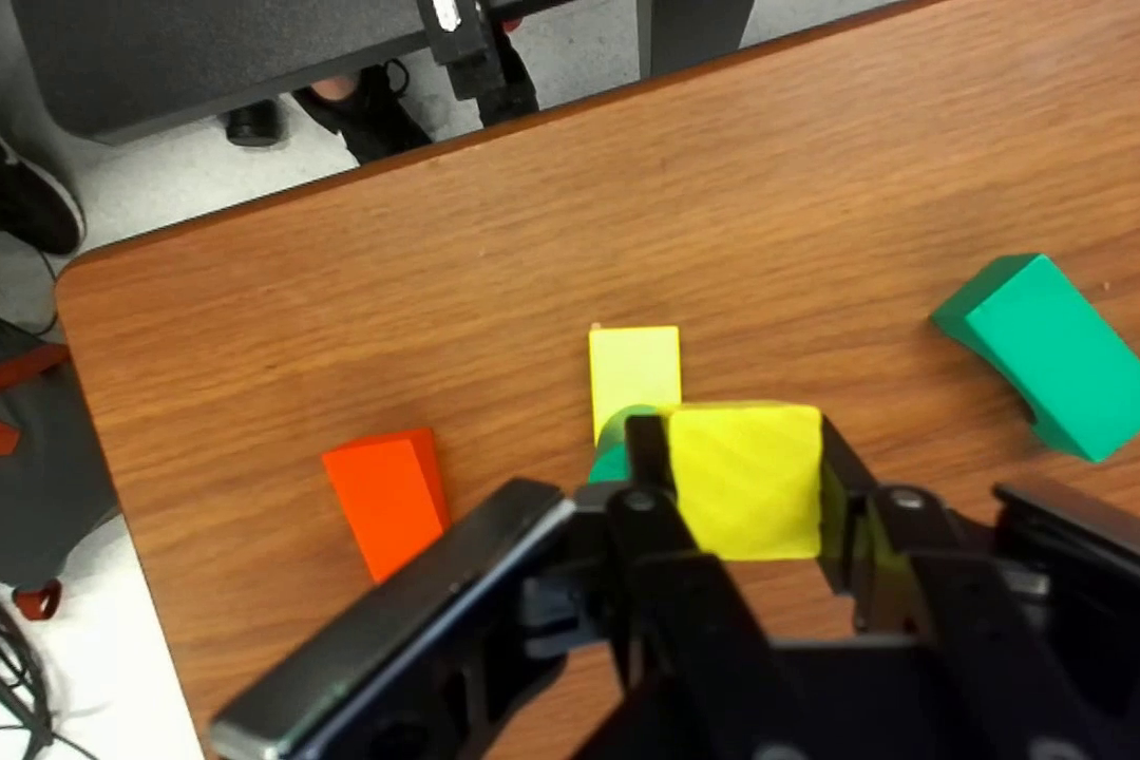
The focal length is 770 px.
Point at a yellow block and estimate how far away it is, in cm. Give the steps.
Position in the image: (745, 447)
Opposite edges: (743, 403), (743, 559)
Size in pixels = 559 - 403 = 156 px
Real size: about 3.2 cm
Depth = focal length * real size / size in pixels = 770 * 3.2 / 156 = 15.8 cm
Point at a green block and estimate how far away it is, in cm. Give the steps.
Position in the image: (1017, 315)
Opposite edges: (978, 275), (1126, 441)
Size in pixels = sqrt((1126 - 978)^2 + (441 - 275)^2) = 222 px
Real size: about 6.5 cm
Depth = focal length * real size / size in pixels = 770 * 6.5 / 222 = 22.5 cm
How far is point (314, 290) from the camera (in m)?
0.275
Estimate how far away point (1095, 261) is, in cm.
25.5
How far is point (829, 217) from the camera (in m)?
0.260
